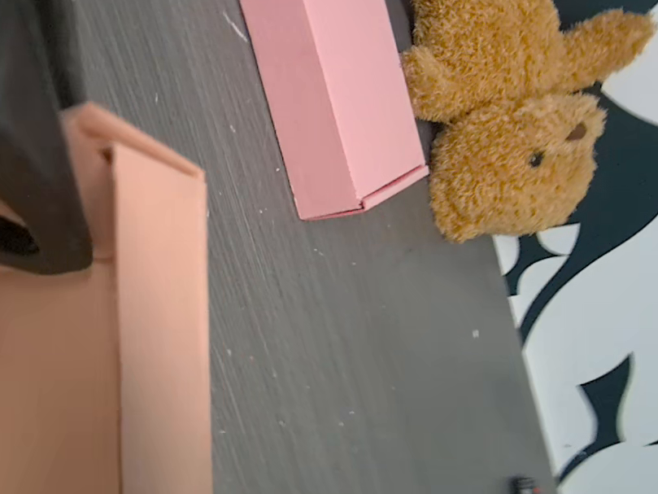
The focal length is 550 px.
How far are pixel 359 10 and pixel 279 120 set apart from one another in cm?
8.8

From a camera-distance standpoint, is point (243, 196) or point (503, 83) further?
point (503, 83)

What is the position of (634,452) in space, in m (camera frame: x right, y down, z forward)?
(0.298, 0.197, 0.700)

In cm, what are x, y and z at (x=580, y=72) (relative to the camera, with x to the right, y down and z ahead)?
(20.1, -14.1, 54.6)

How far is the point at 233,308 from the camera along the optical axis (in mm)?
290

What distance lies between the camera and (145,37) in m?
0.259

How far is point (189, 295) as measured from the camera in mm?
118

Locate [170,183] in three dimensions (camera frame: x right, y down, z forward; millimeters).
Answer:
(-35, -13, 117)

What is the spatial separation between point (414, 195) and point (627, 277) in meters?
0.272

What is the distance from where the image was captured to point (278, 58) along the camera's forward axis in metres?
0.326

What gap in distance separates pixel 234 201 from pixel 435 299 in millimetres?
249

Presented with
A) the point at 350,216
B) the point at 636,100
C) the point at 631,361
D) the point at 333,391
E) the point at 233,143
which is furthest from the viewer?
the point at 631,361

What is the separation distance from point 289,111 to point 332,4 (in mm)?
64

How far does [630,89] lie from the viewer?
602 millimetres

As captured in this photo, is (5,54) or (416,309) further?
(416,309)

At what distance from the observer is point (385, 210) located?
45.2 centimetres

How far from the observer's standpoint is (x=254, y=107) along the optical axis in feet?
1.073

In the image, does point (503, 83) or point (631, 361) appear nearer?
point (503, 83)

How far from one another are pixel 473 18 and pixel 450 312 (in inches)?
9.11

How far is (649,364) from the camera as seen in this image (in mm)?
669

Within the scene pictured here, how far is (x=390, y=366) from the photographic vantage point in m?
0.423

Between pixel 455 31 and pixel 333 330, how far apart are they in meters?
0.275

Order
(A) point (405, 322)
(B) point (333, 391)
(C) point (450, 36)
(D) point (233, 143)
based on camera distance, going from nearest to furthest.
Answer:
1. (D) point (233, 143)
2. (B) point (333, 391)
3. (A) point (405, 322)
4. (C) point (450, 36)
